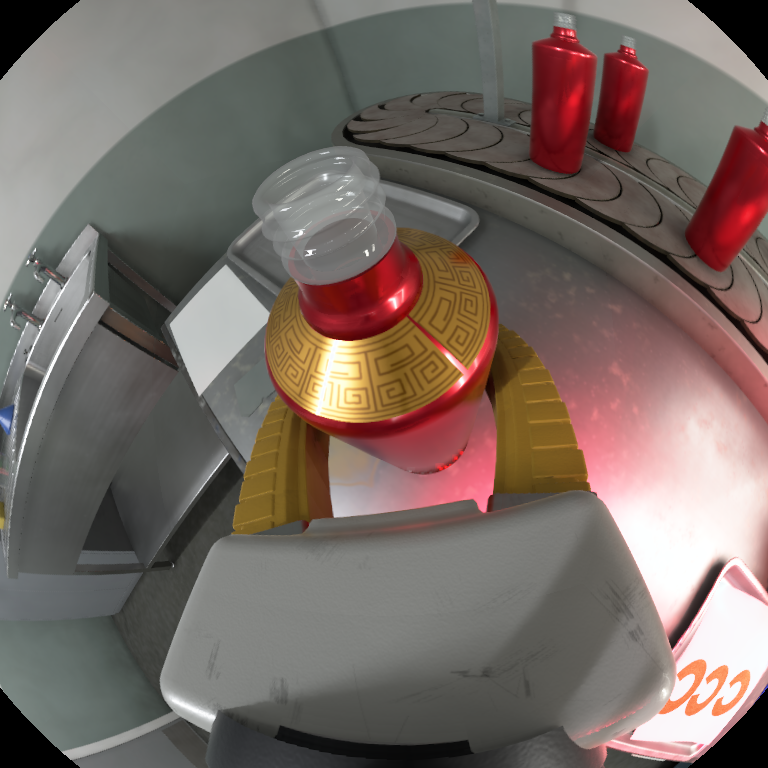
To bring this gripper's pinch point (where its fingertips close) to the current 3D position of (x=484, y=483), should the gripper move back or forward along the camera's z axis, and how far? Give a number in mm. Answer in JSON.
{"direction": "forward", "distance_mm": 71}

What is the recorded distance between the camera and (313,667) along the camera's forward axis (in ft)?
0.088

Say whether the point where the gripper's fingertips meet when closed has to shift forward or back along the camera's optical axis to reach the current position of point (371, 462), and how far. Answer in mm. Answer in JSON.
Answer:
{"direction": "forward", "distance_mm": 100}

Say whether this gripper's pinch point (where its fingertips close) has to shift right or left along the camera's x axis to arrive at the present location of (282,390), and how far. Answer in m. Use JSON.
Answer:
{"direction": "left", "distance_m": 0.042}

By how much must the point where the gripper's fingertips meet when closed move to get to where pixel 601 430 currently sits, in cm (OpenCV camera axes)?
(19.8, 5.4, 5.9)

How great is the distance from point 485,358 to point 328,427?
0.159ft

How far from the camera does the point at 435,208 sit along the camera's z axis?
0.364m

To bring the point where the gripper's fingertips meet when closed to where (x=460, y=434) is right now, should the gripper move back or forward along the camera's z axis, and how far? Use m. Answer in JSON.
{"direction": "back", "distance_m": 0.038}

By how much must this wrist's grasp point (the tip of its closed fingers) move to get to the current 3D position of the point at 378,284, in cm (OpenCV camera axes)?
(-1.2, -1.3, -10.2)

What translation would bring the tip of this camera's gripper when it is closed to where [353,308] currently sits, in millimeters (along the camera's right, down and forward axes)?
(-18, -9, -98)

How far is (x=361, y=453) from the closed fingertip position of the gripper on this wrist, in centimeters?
13.3

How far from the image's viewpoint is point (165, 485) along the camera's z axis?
0.965m

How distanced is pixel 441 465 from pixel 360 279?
166mm

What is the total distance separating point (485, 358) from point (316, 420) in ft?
0.168

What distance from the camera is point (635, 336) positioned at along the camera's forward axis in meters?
0.247

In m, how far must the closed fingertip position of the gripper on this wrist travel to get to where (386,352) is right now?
0.093

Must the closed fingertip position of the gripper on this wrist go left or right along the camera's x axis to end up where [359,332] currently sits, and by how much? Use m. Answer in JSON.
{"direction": "left", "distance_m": 0.017}

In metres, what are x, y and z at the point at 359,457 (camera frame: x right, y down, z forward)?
(-0.023, 0.069, 0.272)

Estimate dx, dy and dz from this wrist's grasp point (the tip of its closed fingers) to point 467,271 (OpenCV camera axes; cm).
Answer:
(1.6, -2.6, -8.2)

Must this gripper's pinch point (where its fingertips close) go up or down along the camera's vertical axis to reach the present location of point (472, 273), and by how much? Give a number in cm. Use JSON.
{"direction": "up", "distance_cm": 2.5}
